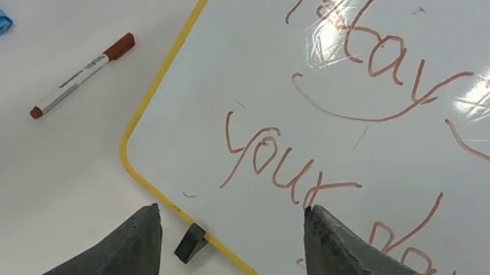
fingertip distance (the marker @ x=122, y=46) ... 403 mm
the whiteboard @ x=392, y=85 distance from fingertips ... 213 mm
